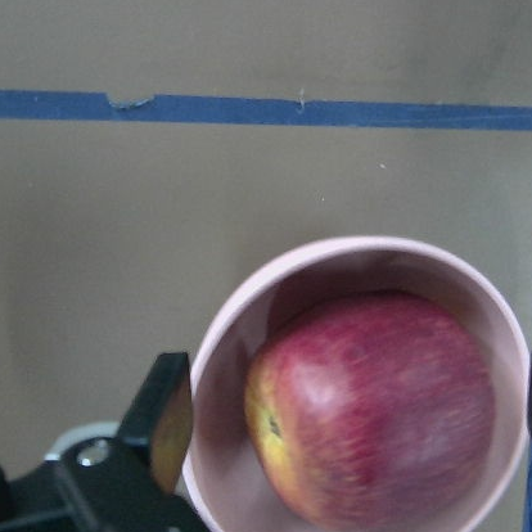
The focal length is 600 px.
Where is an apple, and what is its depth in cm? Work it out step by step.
Location: (372, 404)
Edges: (257, 455), (485, 364)
Size in pixels = √((485 - 257)² + (455 - 364)²) = 245 px
Physical size ≈ 7.9 cm
Distance from the camera = focal length × physical size / size in pixels = 600 × 7.9 / 245 = 19.3 cm
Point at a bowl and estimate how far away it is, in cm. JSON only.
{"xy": [231, 494], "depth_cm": 19.9}
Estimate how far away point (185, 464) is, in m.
0.185
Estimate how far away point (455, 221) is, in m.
0.253
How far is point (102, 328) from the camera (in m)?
0.227
